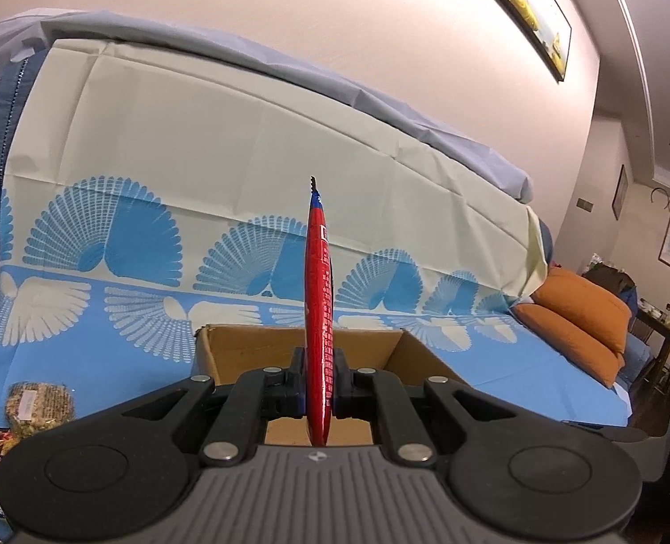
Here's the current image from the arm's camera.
Estimate how far pixel column 417, row 40 lies from pixel column 257, row 98 in the physical scene. [cm]
57.4 centimeters
Estimate how far pixel column 90, row 59 lies from pixel column 241, row 362 in the physical scene. [cm]
50.9 centimeters
Estimate how far pixel column 564, row 64 lies from pixel column 482, row 144 in the physical scene. [cm]
99.9 centimeters
Distance from camera: which is greater, pixel column 90, row 59 or pixel column 564, row 64?
pixel column 564, row 64
Depth of pixel column 417, row 40 from the viewer, in cm?
75.0 centimeters
